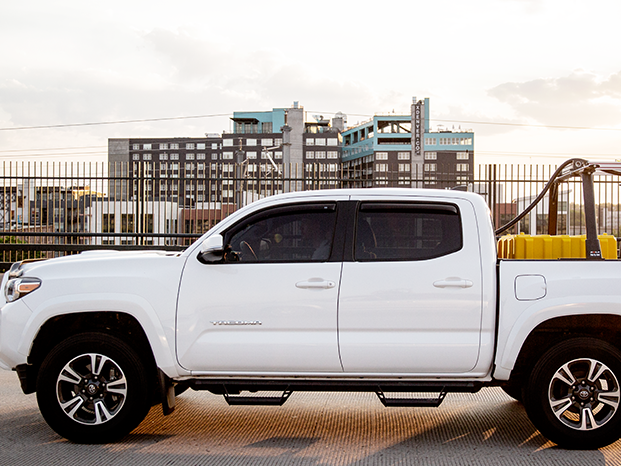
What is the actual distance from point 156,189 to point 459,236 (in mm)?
12912

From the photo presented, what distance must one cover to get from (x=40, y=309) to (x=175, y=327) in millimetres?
1064

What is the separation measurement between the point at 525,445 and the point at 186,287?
9.43 feet

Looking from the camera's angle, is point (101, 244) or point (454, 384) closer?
point (454, 384)

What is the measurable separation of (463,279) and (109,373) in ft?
9.20

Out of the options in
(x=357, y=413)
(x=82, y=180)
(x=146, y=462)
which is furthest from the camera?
(x=82, y=180)

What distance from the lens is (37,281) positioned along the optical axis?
6.00 metres

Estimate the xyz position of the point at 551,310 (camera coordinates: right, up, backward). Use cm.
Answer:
(179, -58, -547)

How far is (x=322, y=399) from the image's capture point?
7.39 m

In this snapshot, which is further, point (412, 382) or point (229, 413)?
point (229, 413)

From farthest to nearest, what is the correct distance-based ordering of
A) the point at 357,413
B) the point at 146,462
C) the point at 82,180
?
the point at 82,180
the point at 357,413
the point at 146,462

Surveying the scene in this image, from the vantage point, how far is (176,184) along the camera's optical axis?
17.5 meters

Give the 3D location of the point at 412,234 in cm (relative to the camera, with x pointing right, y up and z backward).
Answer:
(79, -1, -576)

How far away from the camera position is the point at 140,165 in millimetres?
16811

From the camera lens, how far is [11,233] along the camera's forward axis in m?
17.7

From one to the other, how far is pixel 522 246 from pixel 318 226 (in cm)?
167

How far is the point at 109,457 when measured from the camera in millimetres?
5580

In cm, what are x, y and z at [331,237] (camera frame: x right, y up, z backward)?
(17, -3, -580)

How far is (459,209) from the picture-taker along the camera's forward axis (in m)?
5.80

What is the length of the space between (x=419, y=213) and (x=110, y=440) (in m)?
2.95

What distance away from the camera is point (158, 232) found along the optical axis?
56.4ft

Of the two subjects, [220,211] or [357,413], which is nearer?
[357,413]

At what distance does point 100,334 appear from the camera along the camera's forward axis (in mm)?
5851
